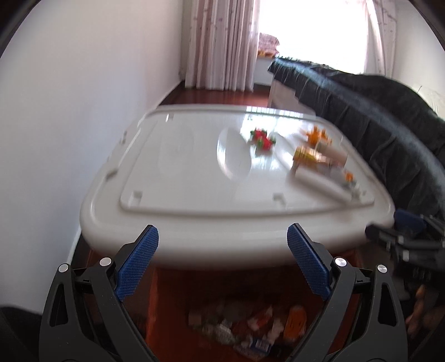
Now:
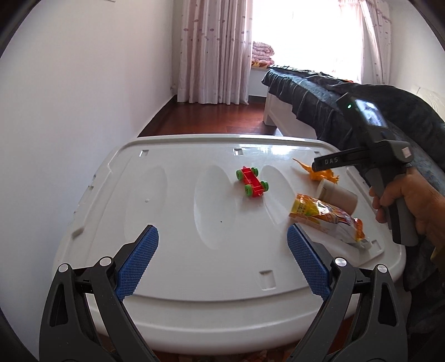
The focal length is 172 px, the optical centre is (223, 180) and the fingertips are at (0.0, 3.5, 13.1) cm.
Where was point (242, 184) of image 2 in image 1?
[254, 140]
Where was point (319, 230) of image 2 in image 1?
[317, 173]
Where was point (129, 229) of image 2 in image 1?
[162, 170]
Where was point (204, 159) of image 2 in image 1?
[222, 123]
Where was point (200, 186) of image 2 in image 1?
[222, 140]
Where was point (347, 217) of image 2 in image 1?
[338, 165]
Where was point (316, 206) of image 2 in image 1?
[313, 154]
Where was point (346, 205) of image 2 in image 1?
[338, 159]
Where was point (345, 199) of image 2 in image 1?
[337, 155]
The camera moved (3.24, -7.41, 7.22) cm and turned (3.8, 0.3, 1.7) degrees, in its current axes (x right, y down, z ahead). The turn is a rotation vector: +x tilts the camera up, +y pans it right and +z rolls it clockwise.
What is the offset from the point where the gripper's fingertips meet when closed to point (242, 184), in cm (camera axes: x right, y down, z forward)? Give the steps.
In image 1: (254, 140)
Lens distortion: small
Corrected for the turn = (254, 140) rotated by (-3.8, -0.3, -1.7) degrees = (252, 151)
Disparity in y = 151 − 184 = -33 px
Pixels from centre = 151 − 180 = -29 px
Depth = (focal length × move down − pixels from centre × move ahead) ÷ disparity = (172 × (-7.41) − (-29) × 7.22) ÷ (-33) = (-1274.52 − (-209.38)) ÷ (-33) = -1065.14 ÷ (-33) = 32.3 cm
Right of the camera ≈ 3.4 cm
Down from the camera ≈ 0.6 cm
Offset = (right, down, depth) − fingertips = (3.4, 0.6, 32.3) − (0.0, 3.5, 13.1) = (3.4, -2.9, 19.2) cm
If I closed now, would that point be between the fingertips? no
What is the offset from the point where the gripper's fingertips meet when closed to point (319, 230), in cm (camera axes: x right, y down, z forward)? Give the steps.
In image 1: (317, 173)
Lens distortion: too large to triangulate
Estimated depth ≈ 21.8 cm
Right of the camera ≈ 14.3 cm
Down from the camera ≈ 7.4 cm
Offset = (right, down, depth) − fingertips = (14.3, 7.4, 21.8) − (0.0, 3.5, 13.1) = (14.3, 3.9, 8.7) cm
If I closed now, would that point be between the fingertips? no
